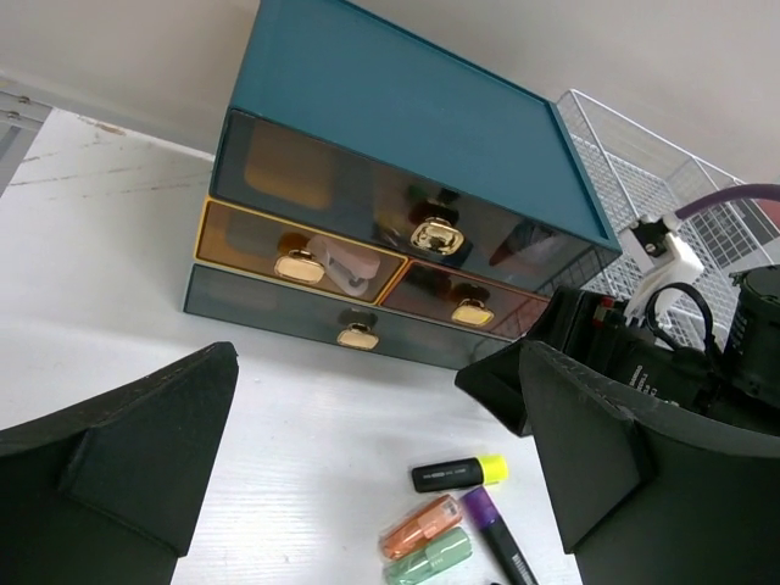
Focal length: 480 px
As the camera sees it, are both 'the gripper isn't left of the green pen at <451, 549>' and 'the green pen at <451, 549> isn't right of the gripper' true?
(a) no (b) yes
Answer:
a
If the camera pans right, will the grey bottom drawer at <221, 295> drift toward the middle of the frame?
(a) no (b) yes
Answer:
a
